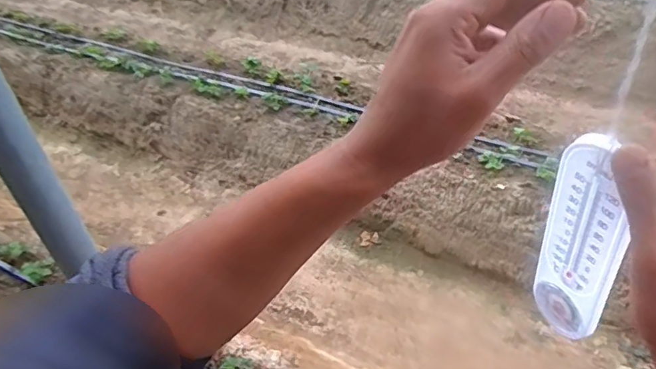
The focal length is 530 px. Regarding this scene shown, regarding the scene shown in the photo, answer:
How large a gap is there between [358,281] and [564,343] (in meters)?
0.85

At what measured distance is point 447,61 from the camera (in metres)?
0.30

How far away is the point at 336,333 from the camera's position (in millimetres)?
2121

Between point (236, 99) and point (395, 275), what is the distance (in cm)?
122.0

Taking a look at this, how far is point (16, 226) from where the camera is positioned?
217.5 cm

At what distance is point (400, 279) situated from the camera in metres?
2.29

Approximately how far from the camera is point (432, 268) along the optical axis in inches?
91.16

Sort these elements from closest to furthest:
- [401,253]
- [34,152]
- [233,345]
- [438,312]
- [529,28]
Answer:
[529,28]
[34,152]
[233,345]
[438,312]
[401,253]

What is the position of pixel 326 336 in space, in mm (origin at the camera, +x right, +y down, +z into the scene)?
(-4, 598, 2099)

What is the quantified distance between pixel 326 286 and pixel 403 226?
0.44 meters

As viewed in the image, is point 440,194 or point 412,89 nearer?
point 412,89

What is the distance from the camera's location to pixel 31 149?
67.5cm

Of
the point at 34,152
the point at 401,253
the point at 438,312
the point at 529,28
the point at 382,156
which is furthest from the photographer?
the point at 401,253

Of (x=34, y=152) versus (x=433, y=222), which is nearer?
(x=34, y=152)

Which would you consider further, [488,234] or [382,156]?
[488,234]

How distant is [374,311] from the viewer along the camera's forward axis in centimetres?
218.3

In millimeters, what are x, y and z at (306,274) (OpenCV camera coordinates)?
(-89, 377, 2246)

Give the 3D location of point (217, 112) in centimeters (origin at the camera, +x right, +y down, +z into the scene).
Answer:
(-57.3, -37.2, 281.4)

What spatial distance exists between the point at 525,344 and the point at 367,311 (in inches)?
24.79

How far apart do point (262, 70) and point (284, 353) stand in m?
1.62

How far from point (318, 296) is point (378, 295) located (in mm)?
252

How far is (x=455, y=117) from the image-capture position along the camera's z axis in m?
0.31

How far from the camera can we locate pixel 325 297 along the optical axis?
87.04 inches
